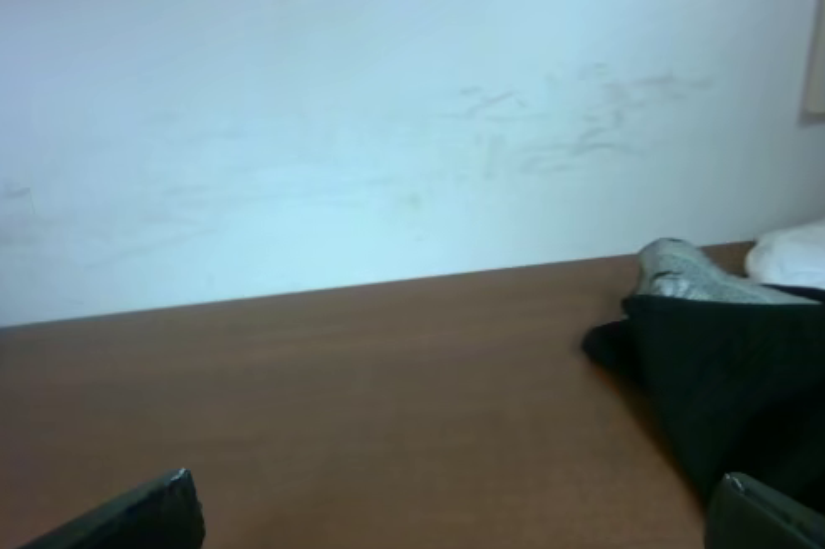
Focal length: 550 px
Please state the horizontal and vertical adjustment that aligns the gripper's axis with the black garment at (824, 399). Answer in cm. Right 21.6 centimeters / down 11.3 centimeters.
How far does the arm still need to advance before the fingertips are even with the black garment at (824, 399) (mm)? 193 millimeters.
